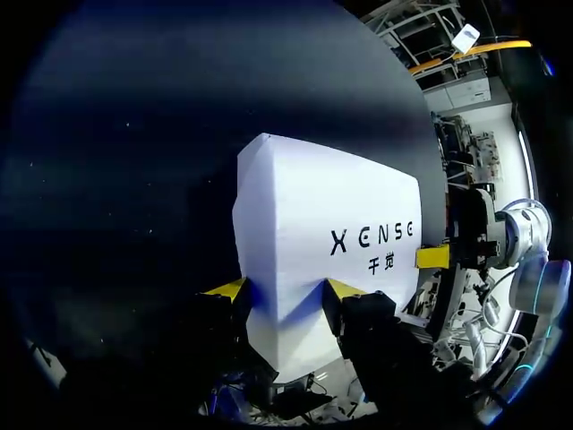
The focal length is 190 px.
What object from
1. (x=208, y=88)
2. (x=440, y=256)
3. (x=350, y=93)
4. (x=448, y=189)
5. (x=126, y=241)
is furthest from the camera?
(x=448, y=189)

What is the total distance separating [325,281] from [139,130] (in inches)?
5.92

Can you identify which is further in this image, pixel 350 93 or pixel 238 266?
pixel 350 93

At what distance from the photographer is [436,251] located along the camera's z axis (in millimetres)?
165

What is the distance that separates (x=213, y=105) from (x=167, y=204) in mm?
75

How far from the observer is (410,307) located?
4.712ft

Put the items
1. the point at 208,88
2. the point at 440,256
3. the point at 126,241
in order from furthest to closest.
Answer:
the point at 440,256, the point at 208,88, the point at 126,241

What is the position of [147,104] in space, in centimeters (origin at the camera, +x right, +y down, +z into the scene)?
(-9.4, -7.1, 8.5)

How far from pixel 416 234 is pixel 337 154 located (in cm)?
15.0

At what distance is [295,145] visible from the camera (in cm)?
10.0

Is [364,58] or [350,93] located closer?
[350,93]

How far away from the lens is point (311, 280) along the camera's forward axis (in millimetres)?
103

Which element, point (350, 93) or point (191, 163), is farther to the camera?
point (350, 93)

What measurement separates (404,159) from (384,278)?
0.219m

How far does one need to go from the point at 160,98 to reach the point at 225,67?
0.058 meters

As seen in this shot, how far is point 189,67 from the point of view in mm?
99

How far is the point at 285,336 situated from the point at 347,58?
1.111ft

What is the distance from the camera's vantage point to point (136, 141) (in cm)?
8.4

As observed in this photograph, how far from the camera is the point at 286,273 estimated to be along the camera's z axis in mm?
96

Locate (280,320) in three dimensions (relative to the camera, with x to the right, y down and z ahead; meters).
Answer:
(-0.004, 0.060, 0.091)

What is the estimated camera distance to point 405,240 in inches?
6.43

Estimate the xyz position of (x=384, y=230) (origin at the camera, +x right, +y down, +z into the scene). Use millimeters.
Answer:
(79, 17, 141)

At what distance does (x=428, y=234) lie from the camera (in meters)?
0.329
